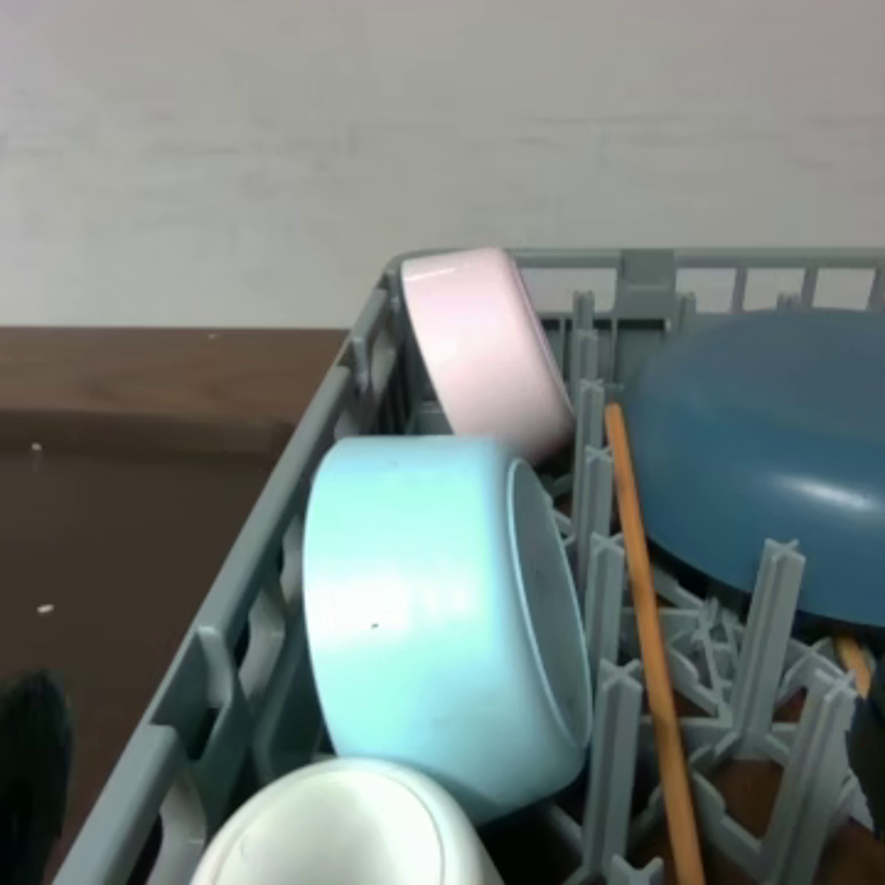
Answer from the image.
how far is the hand from the chopstick at (x=630, y=515) at the finger tips
Round it.
roughly 22 cm
